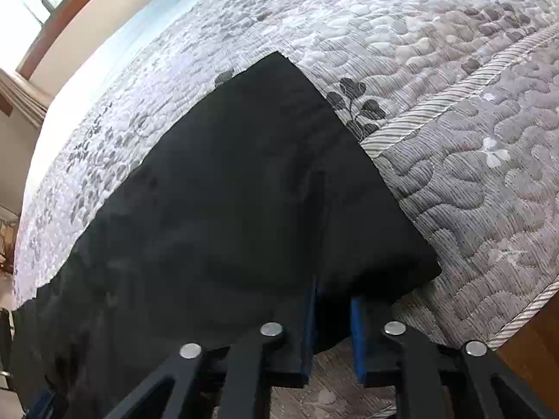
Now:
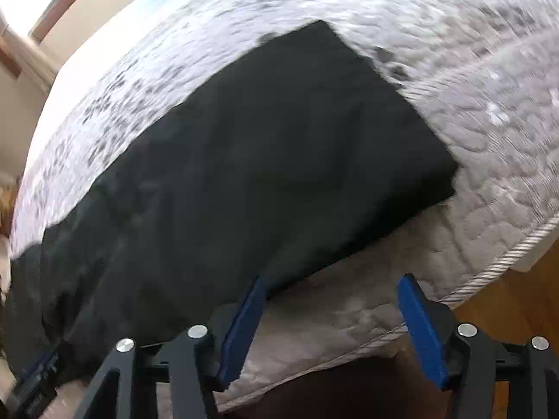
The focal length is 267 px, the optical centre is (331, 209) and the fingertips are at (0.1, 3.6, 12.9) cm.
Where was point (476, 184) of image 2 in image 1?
[468, 251]
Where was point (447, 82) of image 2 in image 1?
[431, 114]
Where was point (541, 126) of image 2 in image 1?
[549, 159]
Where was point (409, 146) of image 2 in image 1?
[374, 219]
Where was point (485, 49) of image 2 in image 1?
[476, 62]
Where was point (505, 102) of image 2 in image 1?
[504, 132]
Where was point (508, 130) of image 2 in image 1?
[508, 172]
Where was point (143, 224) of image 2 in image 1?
[116, 306]
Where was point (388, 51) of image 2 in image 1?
[358, 82]
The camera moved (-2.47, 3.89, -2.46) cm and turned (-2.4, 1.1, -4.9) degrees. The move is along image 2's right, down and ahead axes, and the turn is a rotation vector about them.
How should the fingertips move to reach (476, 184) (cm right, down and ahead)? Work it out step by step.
Match in image 1: (468, 251)
Lens distortion: too large to triangulate
Depth ~ 15.1 cm
Right of the camera ~ 9.2 cm
Down from the camera ~ -1.6 cm
Offset = (right, down, depth) - fingertips = (9.2, -1.6, 15.1) - (0.1, 3.6, 12.9) = (9.1, -5.2, 2.2) cm
Is that point where the fingertips would close? no
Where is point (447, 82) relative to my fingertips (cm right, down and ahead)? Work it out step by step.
Match in image 1: (431, 114)
Lens distortion: too large to triangulate
Depth ~ 18.1 cm
Right of the camera ~ 9.2 cm
Down from the camera ~ -10.2 cm
Offset = (right, down, depth) - fingertips = (9.2, -10.2, 18.1) - (0.1, 3.6, 12.9) = (9.1, -13.8, 5.2) cm
Is that point where the fingertips would close? no
